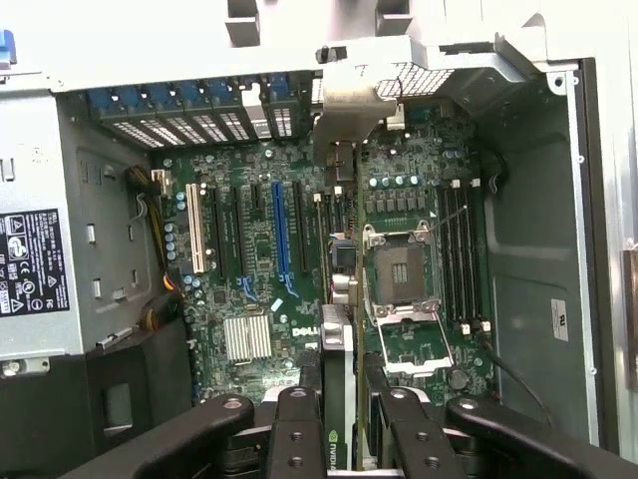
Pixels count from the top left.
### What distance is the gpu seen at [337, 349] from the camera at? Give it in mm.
In this image, the depth of the gpu seen at [337, 349] is roughly 134 millimetres.

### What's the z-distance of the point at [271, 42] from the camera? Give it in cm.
From the lens, the point at [271, 42] is about 40.4 centimetres away.

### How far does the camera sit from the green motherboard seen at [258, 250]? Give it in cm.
The green motherboard seen at [258, 250] is at a depth of 39.2 centimetres.

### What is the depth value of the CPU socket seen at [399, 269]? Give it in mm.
The depth of the CPU socket seen at [399, 269] is 395 millimetres.

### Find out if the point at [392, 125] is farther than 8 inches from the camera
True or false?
True.

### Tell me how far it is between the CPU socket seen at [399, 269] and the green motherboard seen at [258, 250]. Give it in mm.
The 3D distance between the CPU socket seen at [399, 269] and the green motherboard seen at [258, 250] comes to 142 millimetres.

